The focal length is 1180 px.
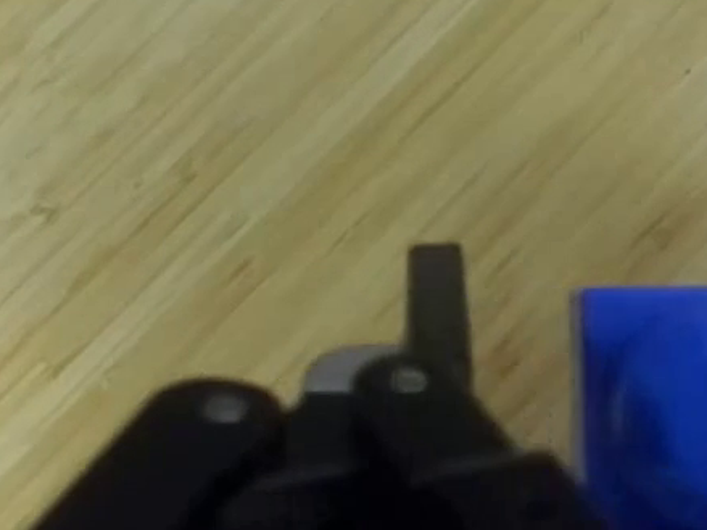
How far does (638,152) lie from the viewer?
341 mm

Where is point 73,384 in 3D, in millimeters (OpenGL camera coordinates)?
(-80, -34, -350)

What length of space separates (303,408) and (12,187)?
24.9 cm

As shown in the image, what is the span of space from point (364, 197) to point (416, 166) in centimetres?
1.8

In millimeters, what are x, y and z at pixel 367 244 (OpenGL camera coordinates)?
(5, 6, -346)

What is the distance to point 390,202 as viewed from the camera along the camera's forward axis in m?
0.346

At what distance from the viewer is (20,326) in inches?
13.84

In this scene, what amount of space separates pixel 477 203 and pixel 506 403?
0.191 ft

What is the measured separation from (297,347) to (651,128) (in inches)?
4.80

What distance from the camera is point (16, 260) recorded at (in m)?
0.353

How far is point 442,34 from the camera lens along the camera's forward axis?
1.141ft

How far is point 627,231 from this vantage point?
13.38 inches

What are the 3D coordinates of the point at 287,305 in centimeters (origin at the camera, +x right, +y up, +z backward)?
(-1.9, -1.1, -34.6)

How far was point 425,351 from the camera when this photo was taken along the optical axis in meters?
0.131

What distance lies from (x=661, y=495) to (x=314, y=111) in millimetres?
227

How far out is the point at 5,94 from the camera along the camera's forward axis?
35.6 cm

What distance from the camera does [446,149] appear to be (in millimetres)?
346
